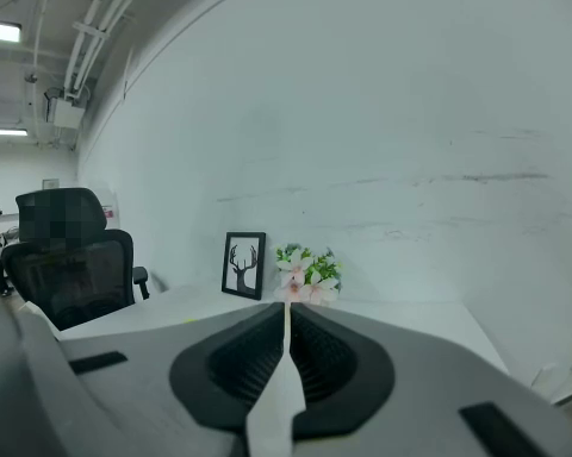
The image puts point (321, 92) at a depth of 0.422 metres.
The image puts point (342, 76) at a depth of 0.388 metres.
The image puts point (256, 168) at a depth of 0.544 metres.
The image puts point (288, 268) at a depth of 0.346 metres.
